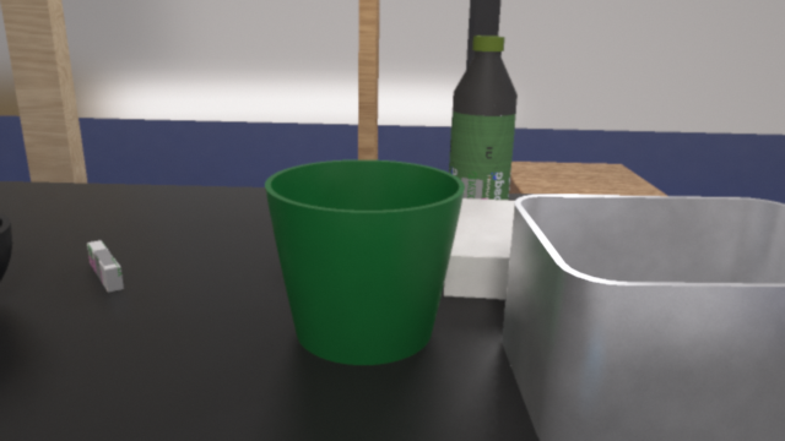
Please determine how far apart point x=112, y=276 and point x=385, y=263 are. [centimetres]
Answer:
22.8
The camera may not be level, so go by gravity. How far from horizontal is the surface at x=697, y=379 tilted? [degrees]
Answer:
90
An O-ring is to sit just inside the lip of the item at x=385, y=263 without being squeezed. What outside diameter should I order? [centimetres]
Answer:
11.3
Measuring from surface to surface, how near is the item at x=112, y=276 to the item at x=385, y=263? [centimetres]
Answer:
13.6
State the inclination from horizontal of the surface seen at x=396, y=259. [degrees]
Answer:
82
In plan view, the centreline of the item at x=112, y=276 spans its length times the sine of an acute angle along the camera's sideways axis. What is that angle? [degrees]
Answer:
36
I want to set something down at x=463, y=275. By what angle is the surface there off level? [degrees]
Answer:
90
